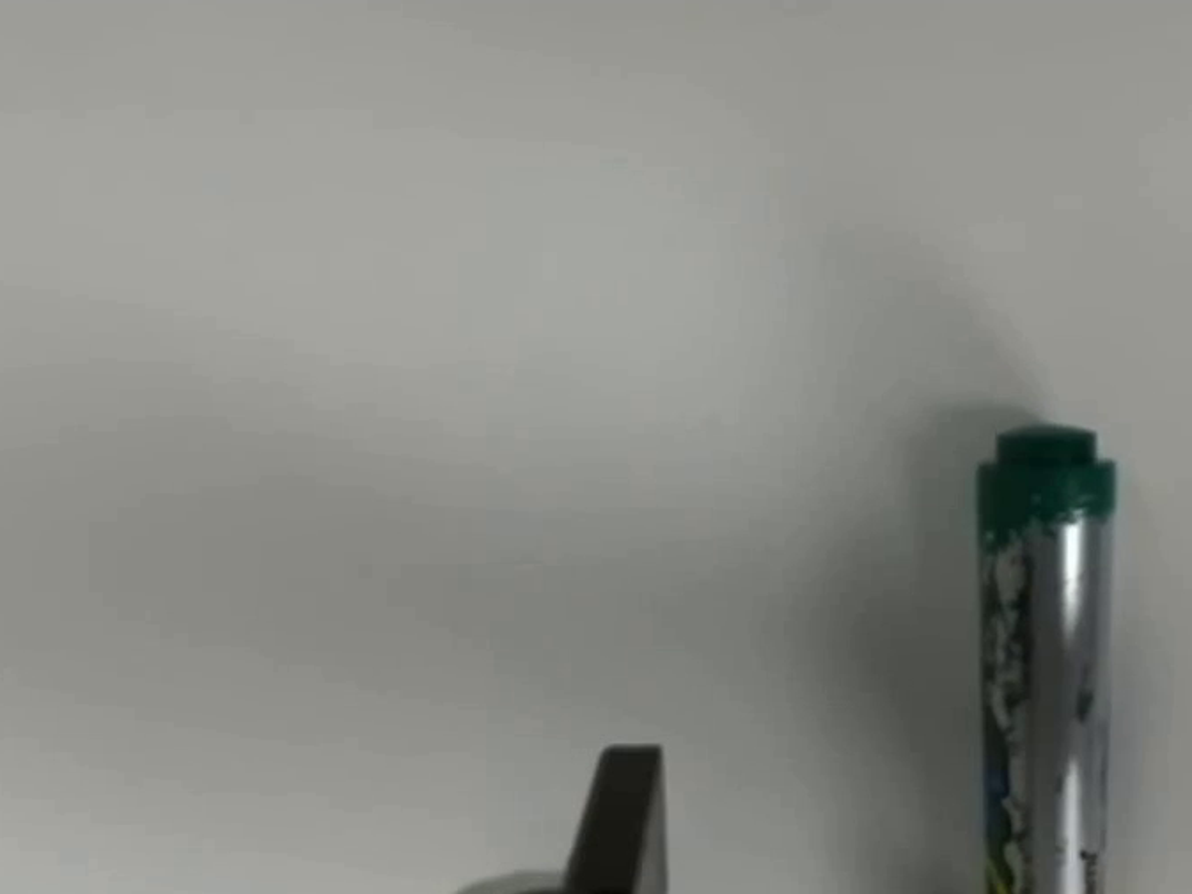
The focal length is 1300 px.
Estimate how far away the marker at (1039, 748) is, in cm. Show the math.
Physical span: about 1.8 cm
Edges: (985, 748), (1107, 748)
Span in the image = 1107 - 985 = 122 px
Distance = focal length * physical span / span in the image = 1300 * 1.8 / 122 = 19.2 cm
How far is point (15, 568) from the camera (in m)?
0.212
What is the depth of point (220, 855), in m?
0.220
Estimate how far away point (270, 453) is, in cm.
20.6
